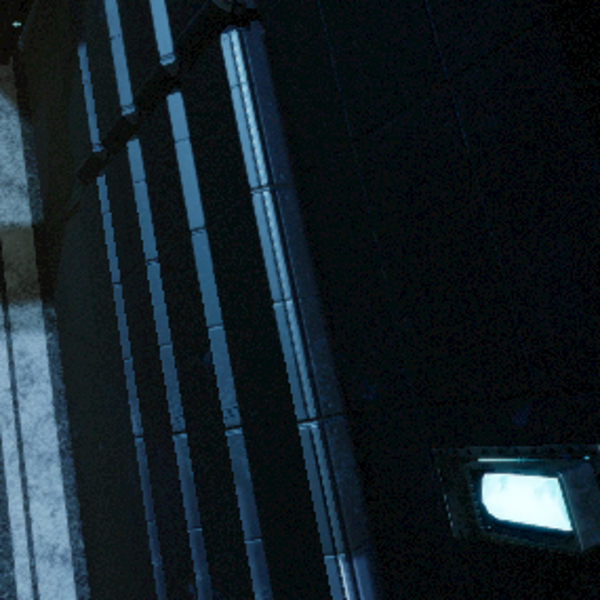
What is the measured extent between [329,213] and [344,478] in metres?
1.60

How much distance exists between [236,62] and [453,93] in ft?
5.96

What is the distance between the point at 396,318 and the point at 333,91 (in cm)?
138

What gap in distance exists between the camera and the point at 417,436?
3715 millimetres

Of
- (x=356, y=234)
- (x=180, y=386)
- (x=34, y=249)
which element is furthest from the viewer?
(x=34, y=249)

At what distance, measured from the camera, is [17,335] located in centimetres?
892

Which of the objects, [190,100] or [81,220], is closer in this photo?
[190,100]

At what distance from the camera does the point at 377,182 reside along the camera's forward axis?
3725 mm

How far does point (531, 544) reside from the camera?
3028 millimetres

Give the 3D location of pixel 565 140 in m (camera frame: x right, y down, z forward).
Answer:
(1.07, -0.67, 2.82)

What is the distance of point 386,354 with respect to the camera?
3836 mm

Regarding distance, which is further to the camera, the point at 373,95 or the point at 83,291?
the point at 83,291

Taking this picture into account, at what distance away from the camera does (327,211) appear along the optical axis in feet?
13.5

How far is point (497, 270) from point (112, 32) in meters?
4.71

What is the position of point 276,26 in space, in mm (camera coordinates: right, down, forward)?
(-156, -1832, 4313)

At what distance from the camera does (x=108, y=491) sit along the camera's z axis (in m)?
7.91

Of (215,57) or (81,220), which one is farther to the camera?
(81,220)

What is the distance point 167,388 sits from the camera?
19.0 feet

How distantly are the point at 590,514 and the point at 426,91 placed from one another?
200cm

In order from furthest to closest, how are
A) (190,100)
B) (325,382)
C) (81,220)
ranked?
1. (81,220)
2. (190,100)
3. (325,382)

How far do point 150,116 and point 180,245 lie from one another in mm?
1199

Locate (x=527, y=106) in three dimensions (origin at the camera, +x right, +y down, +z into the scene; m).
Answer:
(0.97, -0.85, 2.93)

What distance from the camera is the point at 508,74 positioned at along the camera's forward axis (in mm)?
2984
